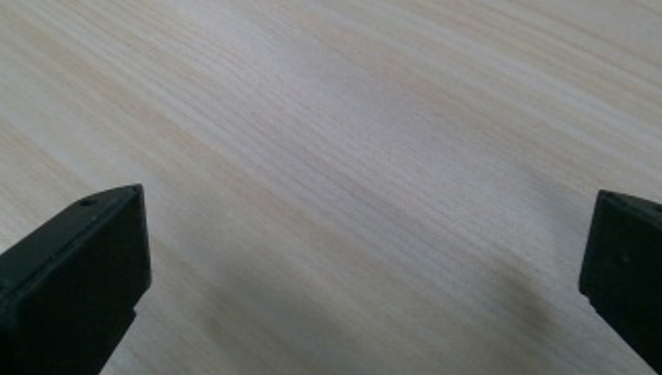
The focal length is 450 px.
What is the Euclidean distance between point 576,299 and point 644,54?
(a) 4.0 centimetres
(b) 15.2 centimetres
(c) 7.8 centimetres
(d) 29.5 centimetres
Answer: c
From where the camera stands, is point 541,38 or point 267,287 closer?
(a) point 541,38
(b) point 267,287
Answer: b
am i right that point 632,205 is further from camera than point 163,188
(a) No
(b) Yes
Answer: a
I want to know how far point 576,299 is from the camera.
(a) 11.1 centimetres
(b) 5.6 centimetres
Answer: a
Range to point 644,54?
(a) 13.3 centimetres
(b) 22.6 centimetres
Answer: a
Tell me if point 502,291 is beyond 20 centimetres from the camera.
(a) Yes
(b) No
Answer: b
